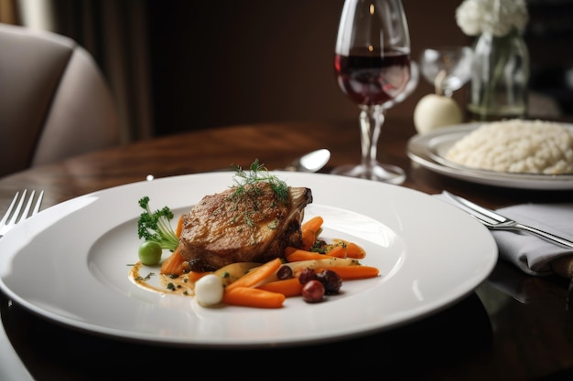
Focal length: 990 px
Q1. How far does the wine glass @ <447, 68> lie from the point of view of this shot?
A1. 125.0cm

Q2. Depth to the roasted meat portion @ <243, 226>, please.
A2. 69.2cm

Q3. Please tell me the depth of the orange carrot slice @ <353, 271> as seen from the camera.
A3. 65.4cm

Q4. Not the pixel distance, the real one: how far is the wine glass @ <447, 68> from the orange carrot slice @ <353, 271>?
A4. 65.2cm

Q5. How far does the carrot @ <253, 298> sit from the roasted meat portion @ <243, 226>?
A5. 9.4cm

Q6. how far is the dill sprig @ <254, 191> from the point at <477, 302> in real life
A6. 19.0cm

